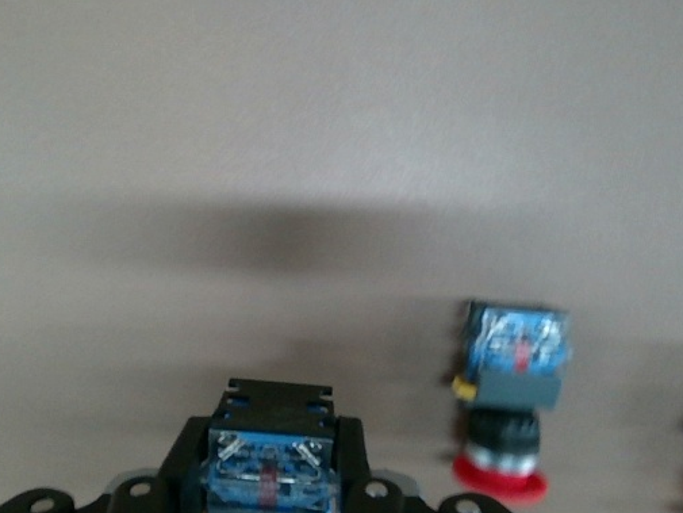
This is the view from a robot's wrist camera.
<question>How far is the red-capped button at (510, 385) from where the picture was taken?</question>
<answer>About 20.8 cm.</answer>
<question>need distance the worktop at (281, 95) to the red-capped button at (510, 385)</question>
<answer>About 15.1 cm.</answer>
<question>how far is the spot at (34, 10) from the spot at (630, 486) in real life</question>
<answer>About 34.0 cm.</answer>
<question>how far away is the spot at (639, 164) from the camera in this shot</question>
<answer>About 22.7 cm.</answer>
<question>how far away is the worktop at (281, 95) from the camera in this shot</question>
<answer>About 22.4 cm.</answer>
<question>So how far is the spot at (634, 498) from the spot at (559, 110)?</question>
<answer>About 17.7 cm.</answer>
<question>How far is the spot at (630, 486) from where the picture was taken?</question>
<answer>About 24.2 cm.</answer>
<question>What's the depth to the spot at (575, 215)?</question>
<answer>About 22.9 cm.</answer>
